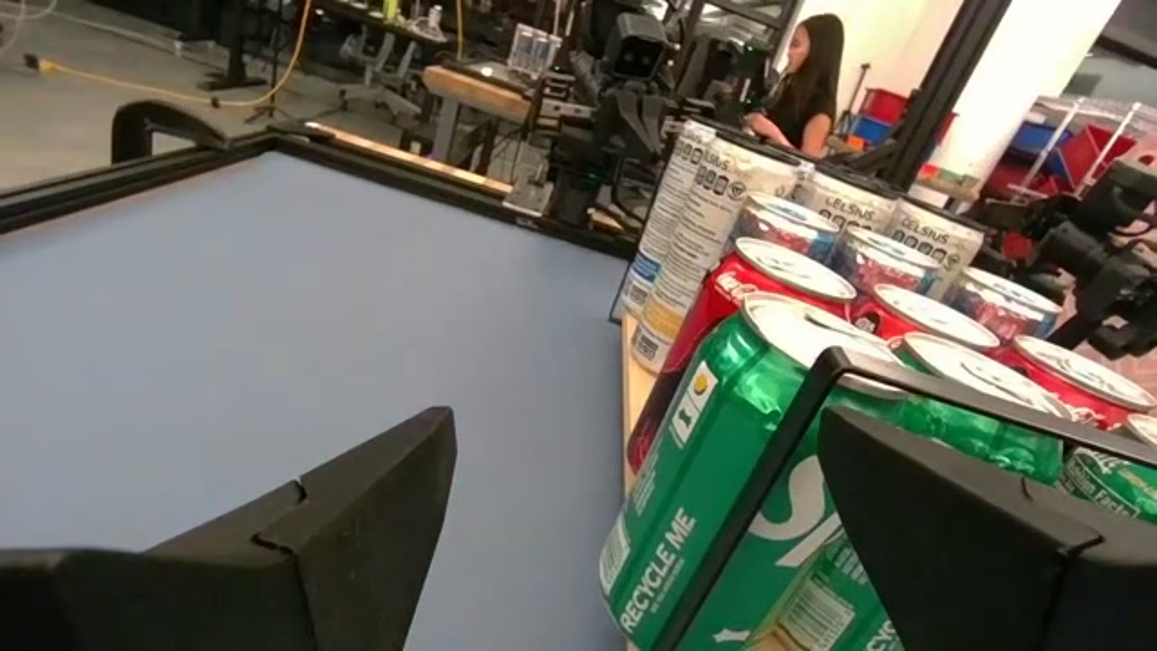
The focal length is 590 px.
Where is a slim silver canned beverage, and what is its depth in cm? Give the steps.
Position in the image: (673, 183)
Edge pixels: (625, 308), (701, 123)
Apparent size = sqrt((701 - 625)^2 + (308 - 123)^2) = 200 px
Actual size: about 14.8 cm
Distance from the camera = focal length * actual size / apparent size = 590 * 14.8 / 200 = 43.7 cm
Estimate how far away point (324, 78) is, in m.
4.165
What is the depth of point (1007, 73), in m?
3.432
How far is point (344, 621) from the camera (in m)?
0.068
